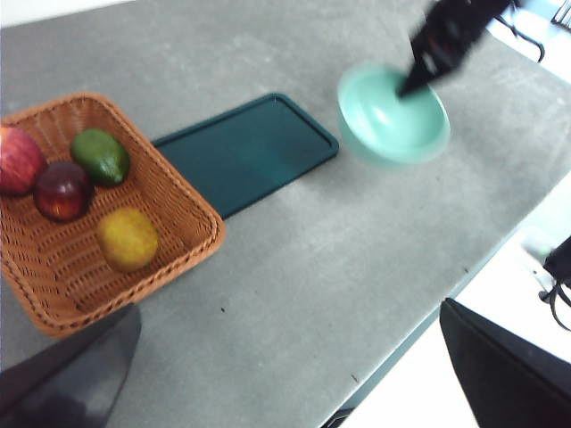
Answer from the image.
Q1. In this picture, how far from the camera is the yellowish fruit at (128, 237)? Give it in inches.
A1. Roughly 16.5 in.

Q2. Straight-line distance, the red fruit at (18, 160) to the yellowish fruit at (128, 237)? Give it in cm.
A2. Roughly 15.2 cm.

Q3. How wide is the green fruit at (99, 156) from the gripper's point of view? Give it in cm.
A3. Roughly 5.1 cm.

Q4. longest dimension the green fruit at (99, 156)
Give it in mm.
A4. Roughly 77 mm.

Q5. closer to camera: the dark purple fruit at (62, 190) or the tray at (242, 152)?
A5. The dark purple fruit.

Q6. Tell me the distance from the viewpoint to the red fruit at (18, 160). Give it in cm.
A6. Roughly 43.8 cm.

